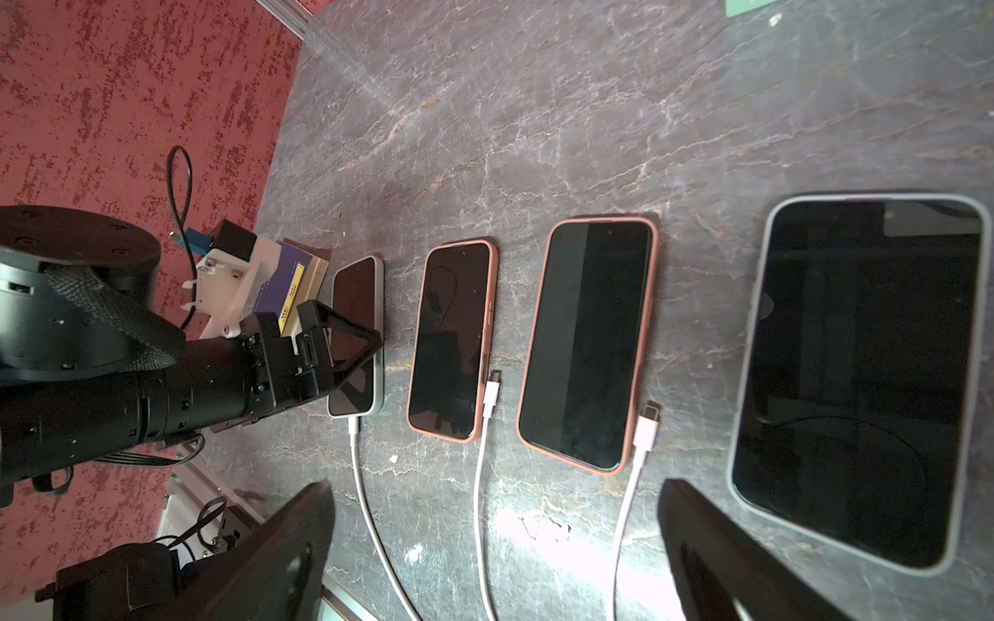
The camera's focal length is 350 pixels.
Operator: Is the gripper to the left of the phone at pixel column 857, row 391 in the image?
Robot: Yes
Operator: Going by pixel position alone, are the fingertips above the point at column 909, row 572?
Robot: Yes.
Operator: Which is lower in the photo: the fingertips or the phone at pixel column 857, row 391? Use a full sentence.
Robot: The fingertips are lower in the photo.
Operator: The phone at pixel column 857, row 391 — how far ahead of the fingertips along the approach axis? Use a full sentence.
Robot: Only counting the approach direction, the phone at pixel column 857, row 391 is forward of the fingertip plane by 6.4 centimetres.
